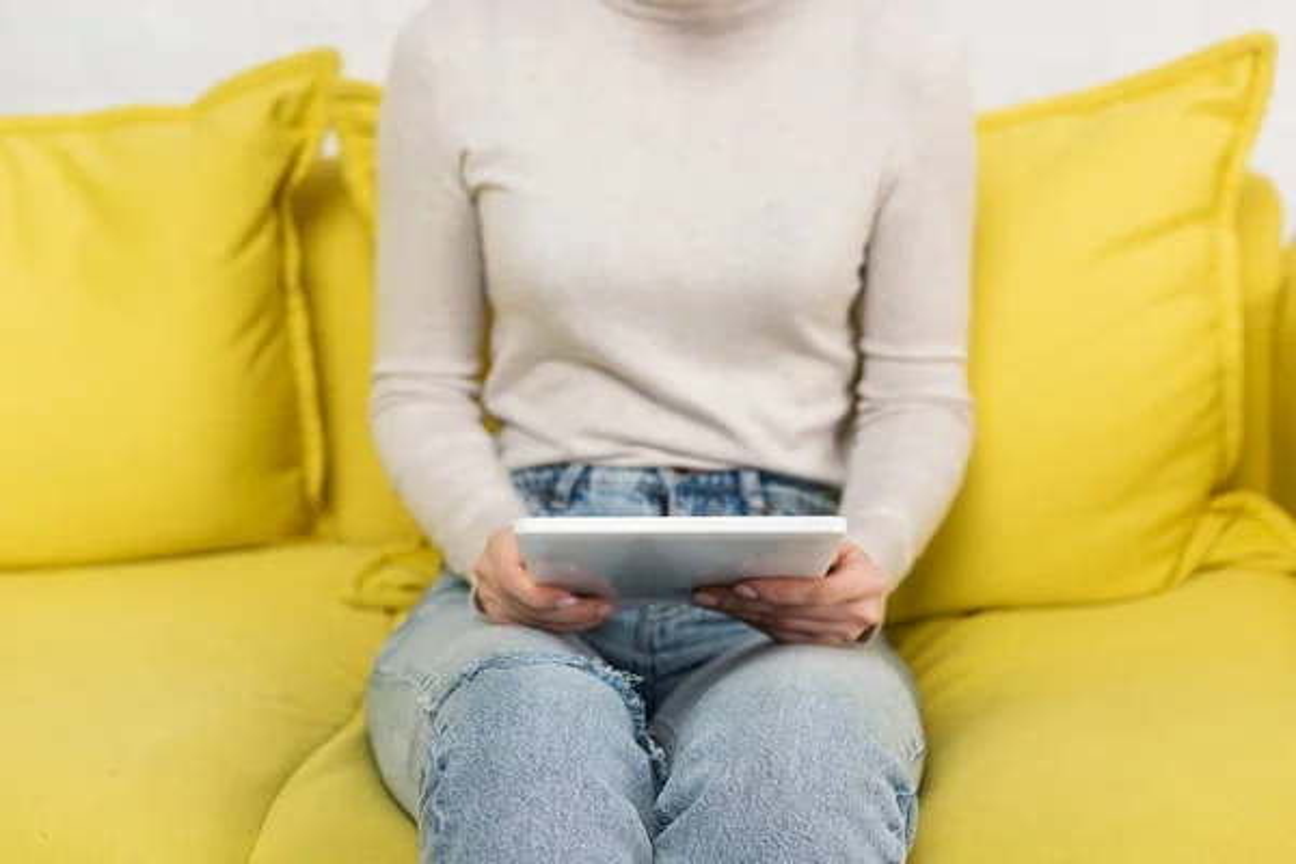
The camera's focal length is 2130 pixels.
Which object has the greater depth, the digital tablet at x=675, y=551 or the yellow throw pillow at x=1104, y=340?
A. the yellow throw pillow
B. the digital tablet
A. the yellow throw pillow
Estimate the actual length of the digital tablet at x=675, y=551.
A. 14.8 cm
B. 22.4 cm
B. 22.4 cm
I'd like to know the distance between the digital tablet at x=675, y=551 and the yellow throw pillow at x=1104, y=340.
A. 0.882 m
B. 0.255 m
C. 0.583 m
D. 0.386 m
C. 0.583 m
